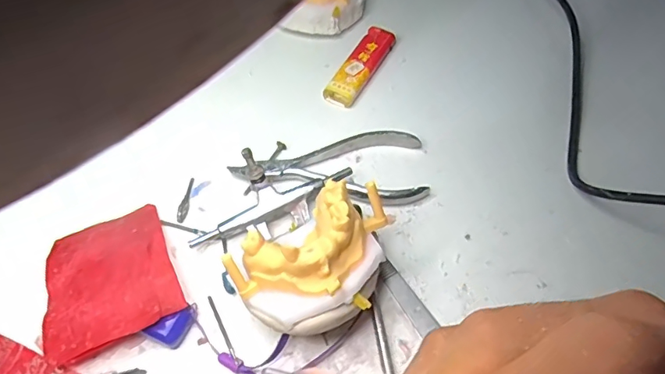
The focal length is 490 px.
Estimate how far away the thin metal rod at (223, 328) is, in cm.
25.6
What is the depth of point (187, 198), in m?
0.298
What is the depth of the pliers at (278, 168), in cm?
30.5
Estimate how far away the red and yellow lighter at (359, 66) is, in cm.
36.2
